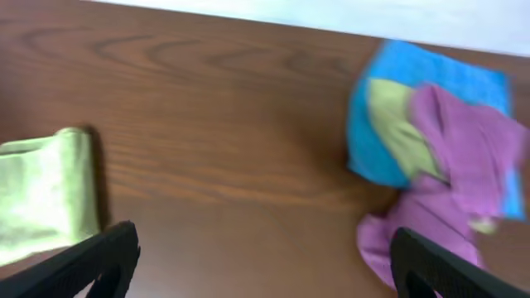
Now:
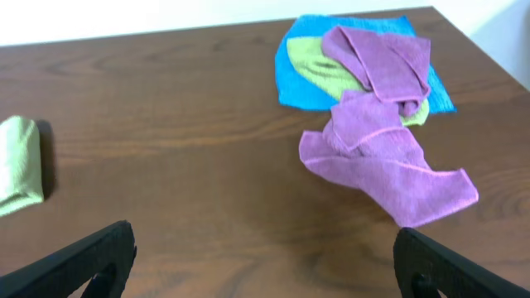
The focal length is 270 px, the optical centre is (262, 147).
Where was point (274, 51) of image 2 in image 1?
[349, 85]
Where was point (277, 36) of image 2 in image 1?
[357, 63]
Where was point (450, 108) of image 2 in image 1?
[516, 210]
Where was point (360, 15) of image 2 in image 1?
[453, 51]
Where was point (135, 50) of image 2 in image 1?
[194, 43]
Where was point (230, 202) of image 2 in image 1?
[282, 278]
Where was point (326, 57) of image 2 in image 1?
[410, 125]
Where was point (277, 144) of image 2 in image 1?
[335, 218]
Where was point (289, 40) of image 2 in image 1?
[371, 80]
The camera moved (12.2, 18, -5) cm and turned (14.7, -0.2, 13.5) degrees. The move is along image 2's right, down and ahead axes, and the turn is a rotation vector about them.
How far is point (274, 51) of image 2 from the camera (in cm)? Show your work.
Match in image 1: (349, 85)
Lens distortion: small
With the camera's turn undone = (349, 85) rotated by (-14.7, 0.2, -13.5) degrees = (339, 137)
Disparity in y = 137 - 51 = 86 px
Pixels from centre = 137 - 147 = -10 px
Depth = (focal length · move down - pixels from centre · move ahead) / disparity = (270 · 18 - (-10) · (-5)) / 86 = (4860 - 50) / 86 = 4810 / 86 = 55.9 cm
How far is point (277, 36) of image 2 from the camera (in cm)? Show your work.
Match in image 1: (357, 63)
Lens distortion: small
With the camera's turn undone = (357, 63) rotated by (-14.7, 0.2, -13.5) degrees = (340, 116)
Disparity in y = 116 - 36 = 80 px
Pixels from centre = 116 - 147 = -31 px
Depth = (focal length · move down - pixels from centre · move ahead) / disparity = (270 · 18 - (-31) · (-5)) / 80 = (4860 - 155) / 80 = 4705 / 80 = 58.8 cm
